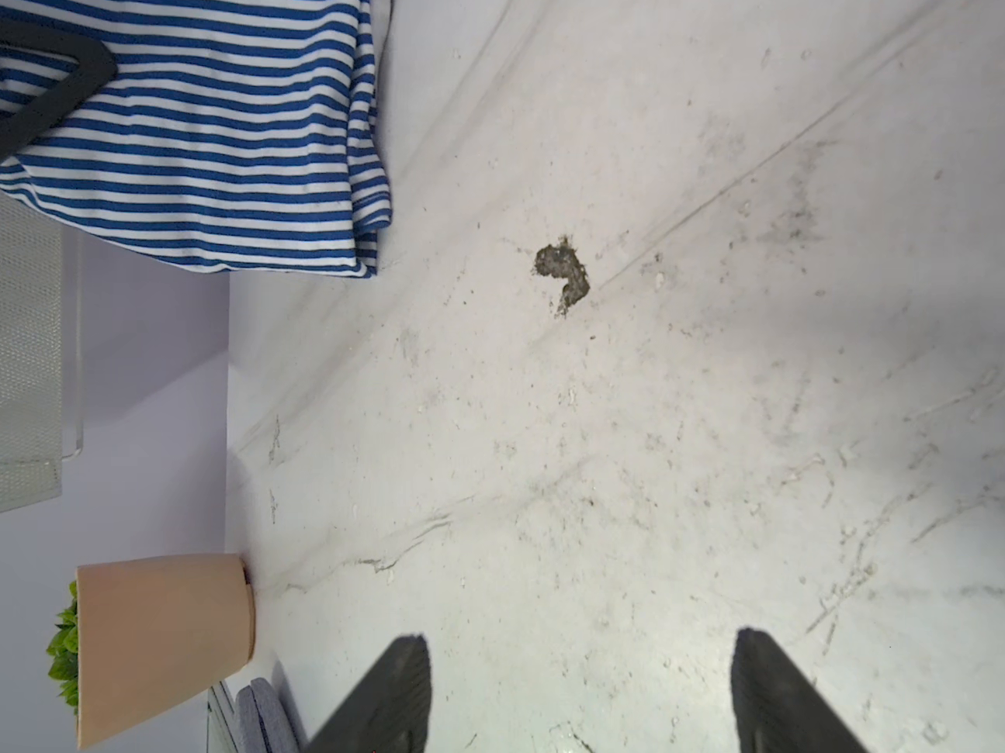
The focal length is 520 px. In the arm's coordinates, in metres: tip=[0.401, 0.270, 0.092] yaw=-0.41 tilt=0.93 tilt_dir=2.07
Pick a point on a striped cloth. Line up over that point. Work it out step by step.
Striped cloth: pixel (213, 164)
Spot straight below the gripper: (758, 566)
Gap right in the picture ~ -0.272 m
Gap up in the picture ~ 0.162 m
Picture right, in the arm's axes = (cos(yaw), sin(yaw)) = (cos(-0.41), sin(-0.41)) = (0.917, -0.399)
Picture up, in the arm's axes = (-sin(yaw), cos(yaw)) = (0.399, 0.917)
Move = gap right * picture right + gap up * picture up = -0.272 * (0.917, -0.399) + 0.162 * (0.399, 0.917) = (-0.185, 0.257) m
Target = tip + move = (0.401, 0.270) + (-0.185, 0.257) = (0.216, 0.527) m
Length of the move = sqrt((-0.185)**2 + 0.257**2) = 0.317 m
Lined up to begin with (within 0.02 m)? 0.317 >= 0.02, so no
